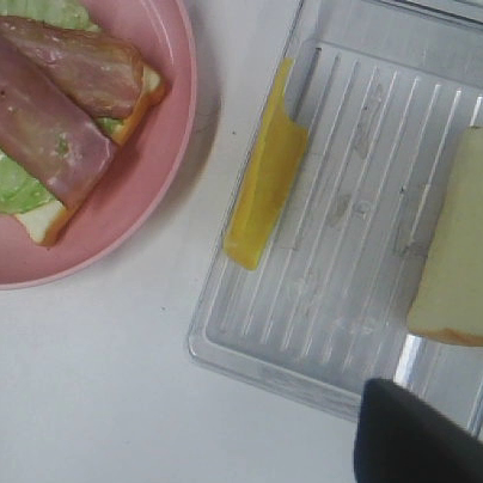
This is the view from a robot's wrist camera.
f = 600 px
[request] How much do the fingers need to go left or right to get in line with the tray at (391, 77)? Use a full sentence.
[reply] The side-to-side move that centers the gripper on the tray at (391, 77) is 12.1 centimetres to the right.
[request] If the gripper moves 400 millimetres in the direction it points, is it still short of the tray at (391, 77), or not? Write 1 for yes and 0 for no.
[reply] 0
